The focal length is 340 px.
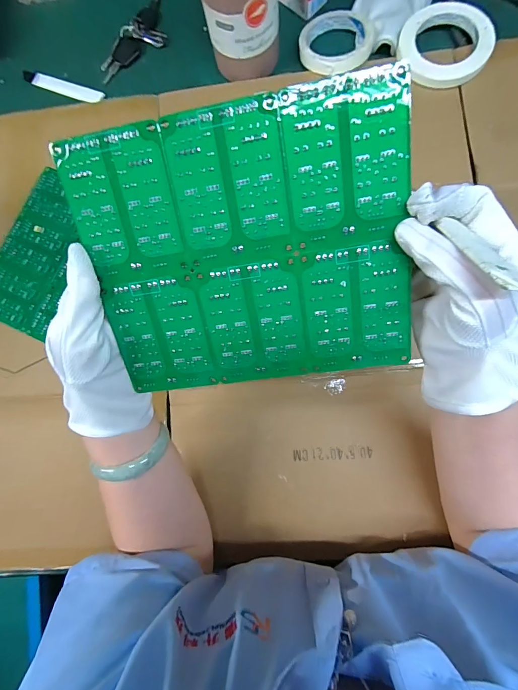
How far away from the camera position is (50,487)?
21.18 inches

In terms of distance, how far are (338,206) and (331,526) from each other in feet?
1.11

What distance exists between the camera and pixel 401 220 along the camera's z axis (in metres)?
0.21

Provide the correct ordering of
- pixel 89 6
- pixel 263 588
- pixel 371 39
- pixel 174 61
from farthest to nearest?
pixel 89 6, pixel 174 61, pixel 371 39, pixel 263 588

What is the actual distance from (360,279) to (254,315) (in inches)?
2.93

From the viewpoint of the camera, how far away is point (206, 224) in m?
0.22

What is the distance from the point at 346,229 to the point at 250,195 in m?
0.06

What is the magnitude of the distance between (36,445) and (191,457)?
29.5 cm

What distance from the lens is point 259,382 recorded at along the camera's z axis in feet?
1.33

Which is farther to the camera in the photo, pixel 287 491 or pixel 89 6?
pixel 89 6

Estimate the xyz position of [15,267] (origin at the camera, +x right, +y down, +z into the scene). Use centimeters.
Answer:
(-31.5, -10.0, 44.3)

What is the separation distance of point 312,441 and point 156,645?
0.24 m

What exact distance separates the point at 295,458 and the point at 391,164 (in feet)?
1.01

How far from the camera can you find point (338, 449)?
39.4 cm

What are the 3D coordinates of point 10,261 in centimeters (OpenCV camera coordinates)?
(-32.2, -10.9, 44.3)

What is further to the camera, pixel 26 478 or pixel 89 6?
pixel 89 6

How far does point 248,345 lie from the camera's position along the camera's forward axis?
24.9 cm

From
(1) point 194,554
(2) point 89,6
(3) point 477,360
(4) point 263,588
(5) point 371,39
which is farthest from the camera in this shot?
(2) point 89,6

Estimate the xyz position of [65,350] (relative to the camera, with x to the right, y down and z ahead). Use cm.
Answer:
(-12.8, 0.4, 22.7)

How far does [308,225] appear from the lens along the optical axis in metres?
0.21

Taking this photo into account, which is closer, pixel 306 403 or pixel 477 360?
pixel 477 360

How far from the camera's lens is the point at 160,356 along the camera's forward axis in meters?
0.26

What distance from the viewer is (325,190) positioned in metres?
0.20
